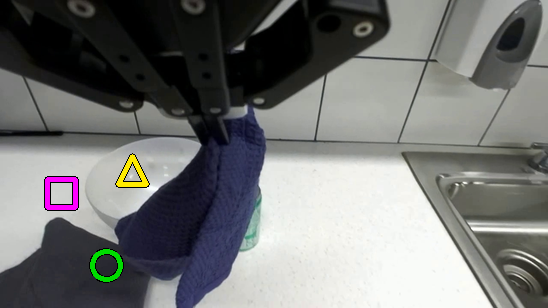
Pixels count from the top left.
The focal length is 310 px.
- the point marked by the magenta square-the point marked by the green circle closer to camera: The point marked by the green circle.
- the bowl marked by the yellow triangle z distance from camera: 21.6 in.
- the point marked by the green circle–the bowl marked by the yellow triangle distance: 7.1 in.
